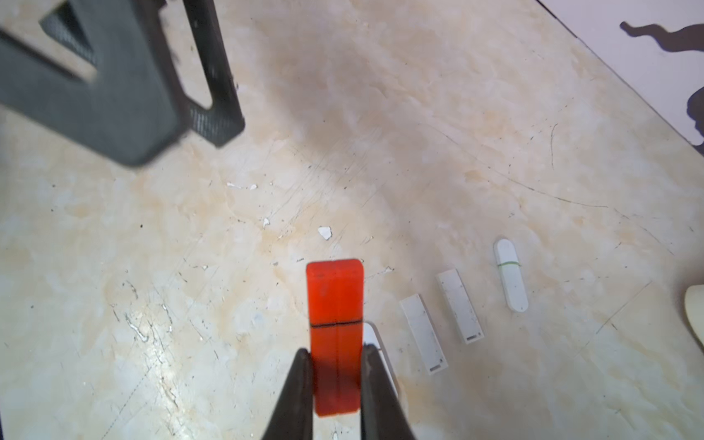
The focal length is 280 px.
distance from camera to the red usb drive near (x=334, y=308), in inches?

Its depth is about 3.4in.

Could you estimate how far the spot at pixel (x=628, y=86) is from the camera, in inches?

15.2in.

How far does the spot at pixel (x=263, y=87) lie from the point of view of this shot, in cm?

29.7cm.

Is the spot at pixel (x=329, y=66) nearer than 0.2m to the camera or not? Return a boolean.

False

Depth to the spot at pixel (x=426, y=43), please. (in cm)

35.3cm.

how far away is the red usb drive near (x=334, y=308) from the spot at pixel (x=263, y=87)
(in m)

~0.283m

